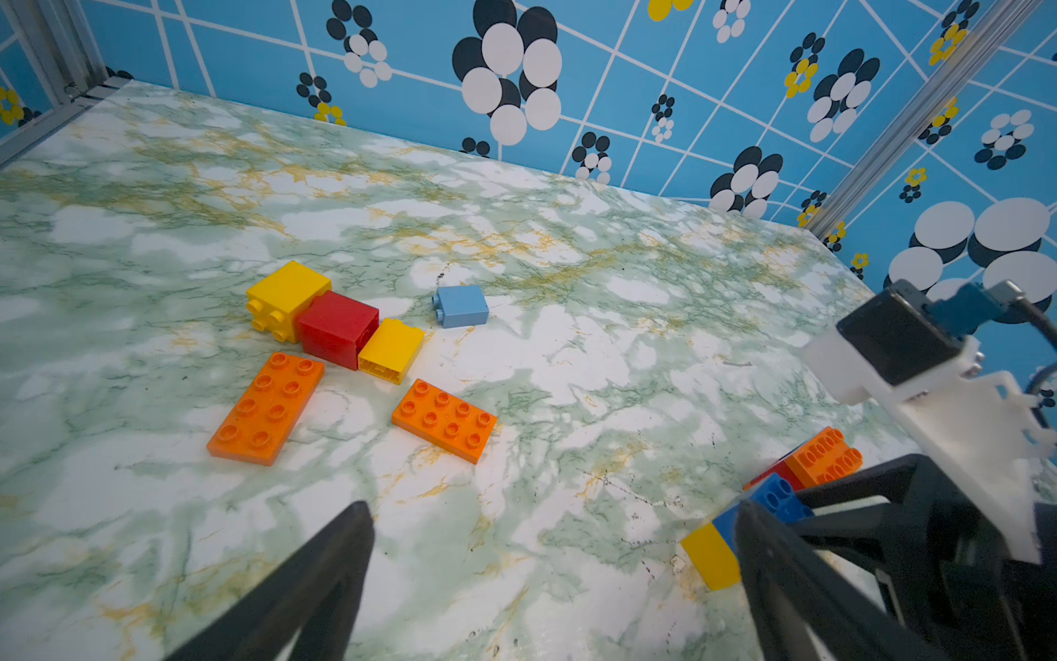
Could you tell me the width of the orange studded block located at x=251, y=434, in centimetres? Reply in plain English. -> For the orange studded block located at x=251, y=434, the width is 3.4 cm.
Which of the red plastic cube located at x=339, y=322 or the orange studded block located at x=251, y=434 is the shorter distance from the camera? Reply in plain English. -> Comparing the red plastic cube located at x=339, y=322 with the orange studded block located at x=251, y=434, the nearer to the camera is the orange studded block.
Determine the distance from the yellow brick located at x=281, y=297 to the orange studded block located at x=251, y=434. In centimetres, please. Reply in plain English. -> The estimated distance from the orange studded block located at x=251, y=434 to the yellow brick located at x=281, y=297 is 8.7 cm.
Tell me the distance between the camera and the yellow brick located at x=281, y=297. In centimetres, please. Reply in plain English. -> Seen from the camera, the yellow brick located at x=281, y=297 lies at a depth of 25.2 cm.
